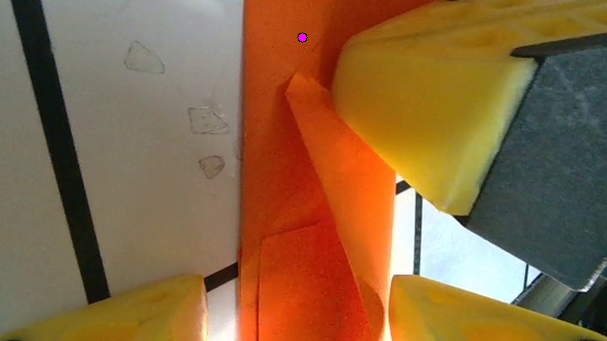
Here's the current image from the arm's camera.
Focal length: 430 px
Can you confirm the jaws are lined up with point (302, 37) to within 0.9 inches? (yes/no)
No.
